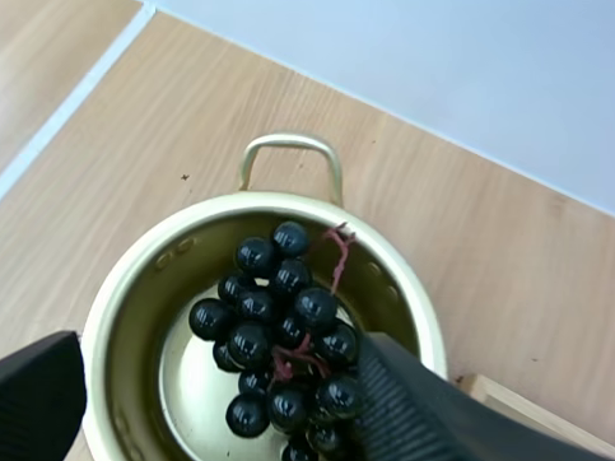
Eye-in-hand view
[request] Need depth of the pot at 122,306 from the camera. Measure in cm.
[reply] 23.0cm.
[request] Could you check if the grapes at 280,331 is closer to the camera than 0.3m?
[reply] Yes.
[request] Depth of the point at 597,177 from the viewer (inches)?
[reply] 12.6in.
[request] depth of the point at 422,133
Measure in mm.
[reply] 358mm.
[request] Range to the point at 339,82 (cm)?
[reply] 35.8cm.
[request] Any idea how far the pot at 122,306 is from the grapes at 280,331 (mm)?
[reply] 76mm.
